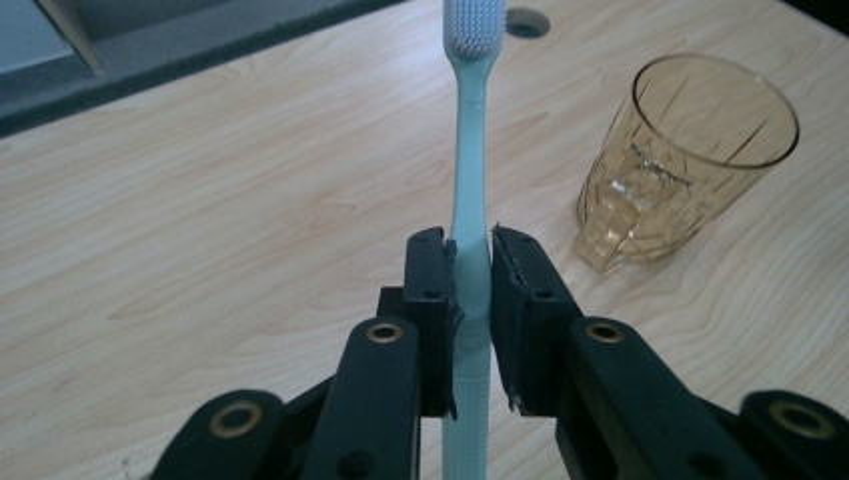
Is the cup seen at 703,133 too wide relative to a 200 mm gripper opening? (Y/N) N
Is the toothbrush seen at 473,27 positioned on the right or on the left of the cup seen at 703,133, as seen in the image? left
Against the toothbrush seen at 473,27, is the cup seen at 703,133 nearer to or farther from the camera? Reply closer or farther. farther
